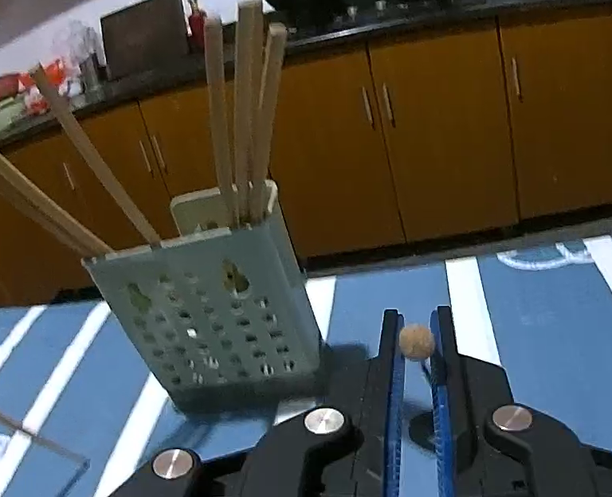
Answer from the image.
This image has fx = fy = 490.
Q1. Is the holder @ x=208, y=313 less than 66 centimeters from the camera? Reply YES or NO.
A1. YES

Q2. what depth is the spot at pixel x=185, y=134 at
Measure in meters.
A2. 1.564

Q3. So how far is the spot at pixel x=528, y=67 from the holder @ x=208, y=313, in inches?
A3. 51.2

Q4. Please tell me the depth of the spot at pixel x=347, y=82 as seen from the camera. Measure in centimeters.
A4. 138.8

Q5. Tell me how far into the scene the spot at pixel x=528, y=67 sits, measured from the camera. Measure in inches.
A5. 49.4

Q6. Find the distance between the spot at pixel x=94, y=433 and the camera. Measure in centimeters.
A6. 37.3

